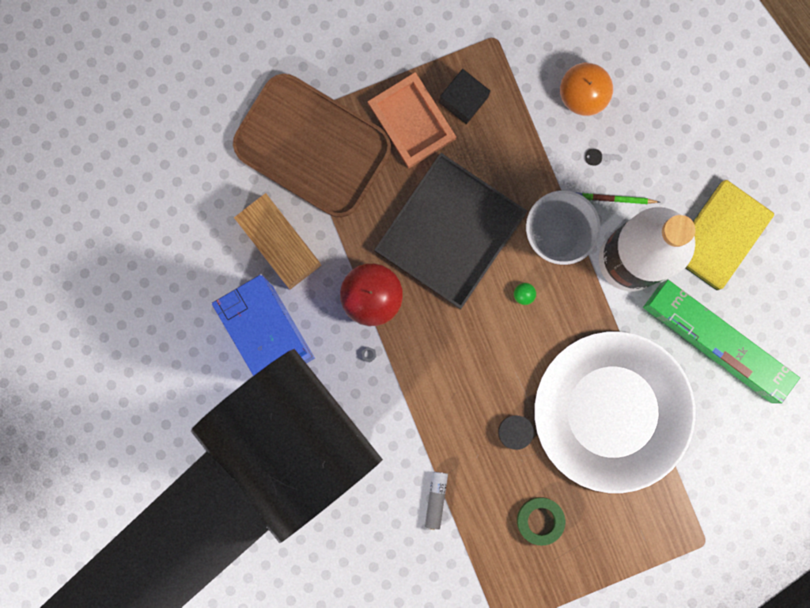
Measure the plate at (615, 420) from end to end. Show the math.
Actual span ≈ 18.4 cm
Endpoints: (615, 332), (615, 492)
Apparent span = 492 − 332 = 160 px
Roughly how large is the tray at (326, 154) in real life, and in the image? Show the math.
Actual span ≈ 16.9 cm
Endpoints: (251, 108), (372, 182)
Apparent span = √((372 − 251)² + (182 − 108)²) = 142 px
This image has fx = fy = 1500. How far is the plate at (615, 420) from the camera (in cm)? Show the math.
Depth = focal length × actual span / apparent span = 1500 × 18.4 / 160 = 172.5 cm
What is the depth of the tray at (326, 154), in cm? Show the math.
Depth = focal length × actual span / apparent span = 1500 × 16.9 / 142 = 178.5 cm
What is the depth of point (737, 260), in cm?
174.4
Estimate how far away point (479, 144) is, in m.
1.775
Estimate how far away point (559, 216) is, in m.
1.766
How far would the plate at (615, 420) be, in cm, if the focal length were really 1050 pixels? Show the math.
Depth = focal length × actual span / apparent span = 1050 × 18.4 / 160 = 120.8 cm
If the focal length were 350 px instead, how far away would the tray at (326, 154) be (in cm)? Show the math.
Depth = focal length × actual span / apparent span = 350 × 16.9 / 142 = 41.7 cm
